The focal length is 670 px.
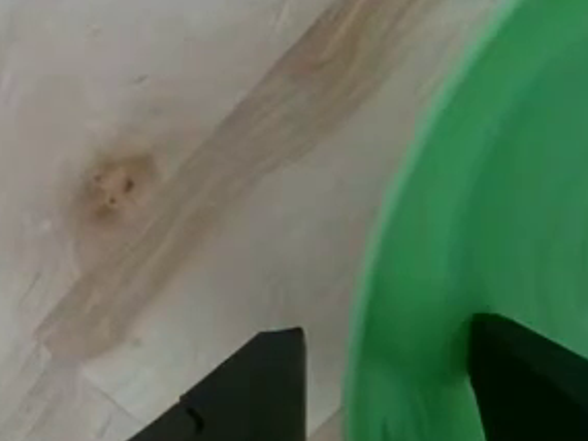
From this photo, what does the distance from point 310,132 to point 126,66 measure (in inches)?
1.19

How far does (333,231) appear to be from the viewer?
11.1 cm

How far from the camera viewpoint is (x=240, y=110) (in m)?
0.106

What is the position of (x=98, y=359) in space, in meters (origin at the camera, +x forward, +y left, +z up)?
(0.119, 0.034, -0.025)

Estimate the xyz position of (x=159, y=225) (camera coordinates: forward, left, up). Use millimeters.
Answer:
(112, 22, -1)

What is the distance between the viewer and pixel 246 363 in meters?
0.087

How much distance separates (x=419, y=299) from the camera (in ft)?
0.365

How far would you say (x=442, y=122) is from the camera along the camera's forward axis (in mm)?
104

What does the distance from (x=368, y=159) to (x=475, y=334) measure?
33 mm

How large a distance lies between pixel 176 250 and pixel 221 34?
36 mm

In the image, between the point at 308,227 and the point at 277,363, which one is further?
the point at 308,227

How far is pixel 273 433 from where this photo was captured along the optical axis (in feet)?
0.247

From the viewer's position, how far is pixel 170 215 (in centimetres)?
11.1

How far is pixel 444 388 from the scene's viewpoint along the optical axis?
0.116 meters

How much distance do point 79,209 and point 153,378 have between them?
0.107 ft

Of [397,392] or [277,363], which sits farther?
[397,392]

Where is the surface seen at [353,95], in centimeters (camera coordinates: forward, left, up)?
(10.4, -0.9, 2.0)

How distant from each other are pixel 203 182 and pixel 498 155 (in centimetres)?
4.8

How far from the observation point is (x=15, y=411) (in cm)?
12.2

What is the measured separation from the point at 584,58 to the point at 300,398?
67 millimetres
